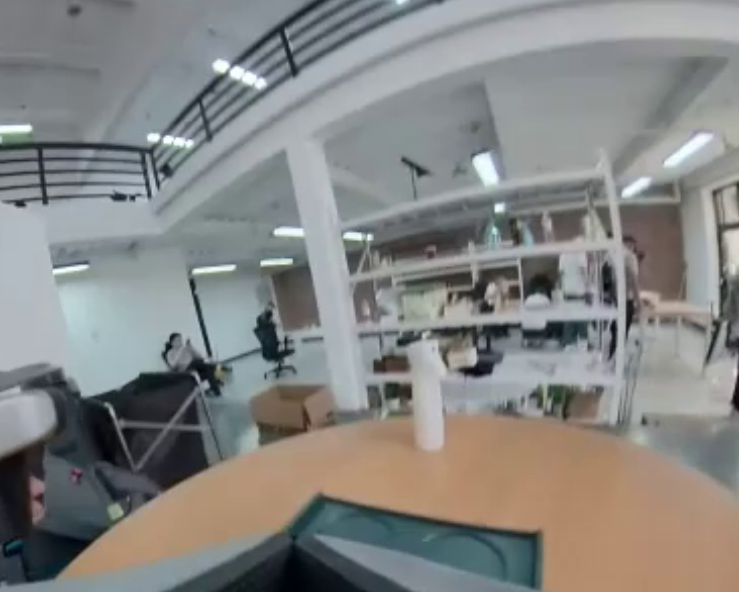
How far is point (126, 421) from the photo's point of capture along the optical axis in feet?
2.934

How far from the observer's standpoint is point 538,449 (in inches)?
18.51

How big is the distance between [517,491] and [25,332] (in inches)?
82.22

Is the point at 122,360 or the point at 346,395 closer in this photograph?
the point at 346,395

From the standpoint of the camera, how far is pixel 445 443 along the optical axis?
526 mm

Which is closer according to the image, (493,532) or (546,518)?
(493,532)

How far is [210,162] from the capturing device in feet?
8.487

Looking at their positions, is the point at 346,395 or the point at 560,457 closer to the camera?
the point at 560,457

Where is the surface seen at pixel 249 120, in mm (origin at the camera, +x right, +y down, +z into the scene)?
(-886, -1474, 2316)

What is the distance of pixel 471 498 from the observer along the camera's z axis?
363mm

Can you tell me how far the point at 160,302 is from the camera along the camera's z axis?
13.041ft

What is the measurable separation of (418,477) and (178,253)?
516.5cm

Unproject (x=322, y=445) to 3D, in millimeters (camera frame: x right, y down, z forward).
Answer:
(-90, 304, 570)

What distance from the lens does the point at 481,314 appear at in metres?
2.137

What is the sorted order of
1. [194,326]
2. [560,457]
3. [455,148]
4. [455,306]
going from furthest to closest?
[194,326], [455,148], [455,306], [560,457]

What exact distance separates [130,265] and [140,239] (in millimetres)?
926

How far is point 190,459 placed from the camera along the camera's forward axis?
114.2cm

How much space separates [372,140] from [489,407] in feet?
8.762

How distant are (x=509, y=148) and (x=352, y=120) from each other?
6.813 feet

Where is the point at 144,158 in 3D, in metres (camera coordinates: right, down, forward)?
(-2.693, -1.935, 3.241)

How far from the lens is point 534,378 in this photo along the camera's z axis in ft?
6.432

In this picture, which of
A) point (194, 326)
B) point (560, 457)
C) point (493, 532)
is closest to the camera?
point (493, 532)

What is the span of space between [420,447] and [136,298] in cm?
463.4
